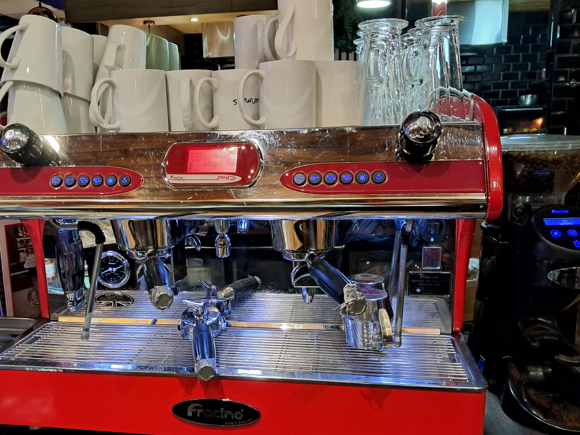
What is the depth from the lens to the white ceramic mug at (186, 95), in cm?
83.7
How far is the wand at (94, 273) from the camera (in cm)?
88.5
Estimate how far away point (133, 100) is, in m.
0.816
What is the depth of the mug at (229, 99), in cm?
89.7
